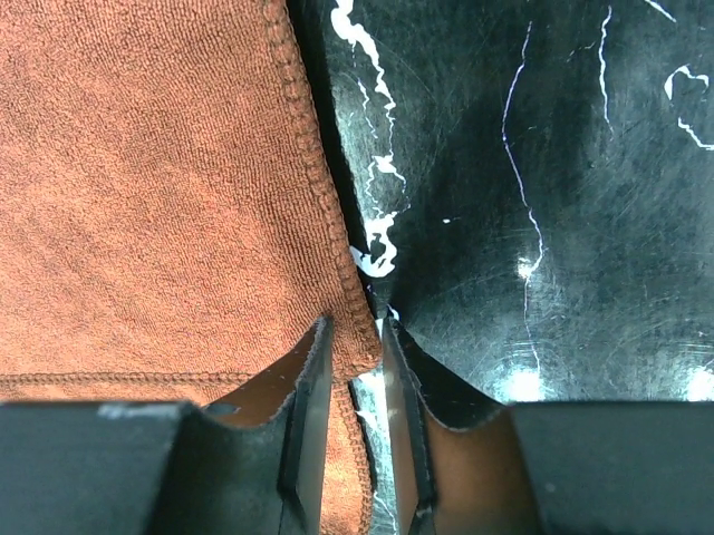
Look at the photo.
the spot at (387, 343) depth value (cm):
13.6
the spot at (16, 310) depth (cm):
18.5
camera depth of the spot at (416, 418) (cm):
7.6
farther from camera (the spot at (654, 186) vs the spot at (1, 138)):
spot at (1, 138)
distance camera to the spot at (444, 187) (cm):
12.4
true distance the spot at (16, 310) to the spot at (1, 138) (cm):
7.9
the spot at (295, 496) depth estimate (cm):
7.7
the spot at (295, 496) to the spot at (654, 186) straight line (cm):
11.1
